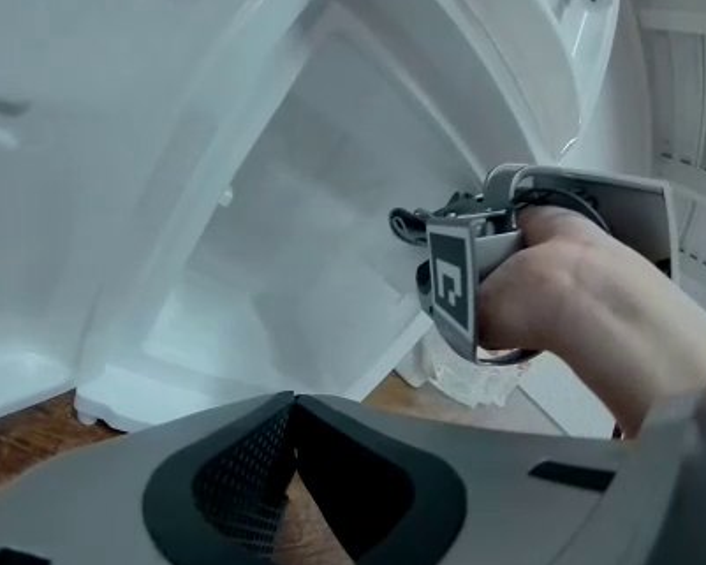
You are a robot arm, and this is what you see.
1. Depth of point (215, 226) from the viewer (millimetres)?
Depth: 301 millimetres.
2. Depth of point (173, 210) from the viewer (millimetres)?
Depth: 128 millimetres.
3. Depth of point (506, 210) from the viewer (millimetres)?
Depth: 127 millimetres.
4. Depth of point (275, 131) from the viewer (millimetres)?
Depth: 274 millimetres.
